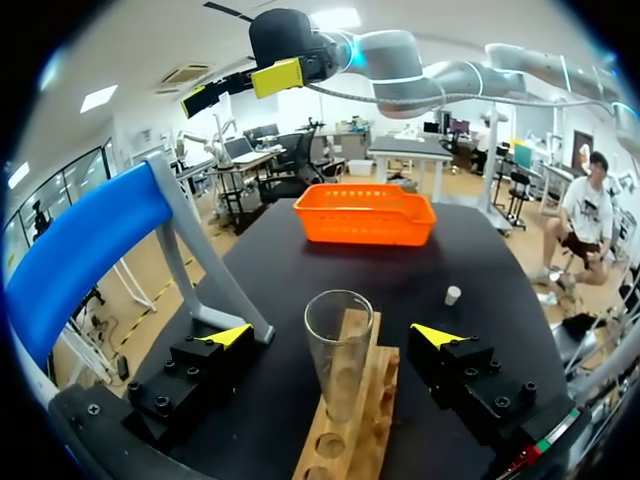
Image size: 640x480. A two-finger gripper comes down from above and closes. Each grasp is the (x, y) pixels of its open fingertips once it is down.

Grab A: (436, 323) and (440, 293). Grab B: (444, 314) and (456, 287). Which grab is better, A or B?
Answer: B

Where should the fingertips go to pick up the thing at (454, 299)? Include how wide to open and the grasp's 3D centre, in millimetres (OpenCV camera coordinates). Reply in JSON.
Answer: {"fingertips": [[439, 294], [461, 304]], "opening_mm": 43, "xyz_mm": [193, 80, 295]}

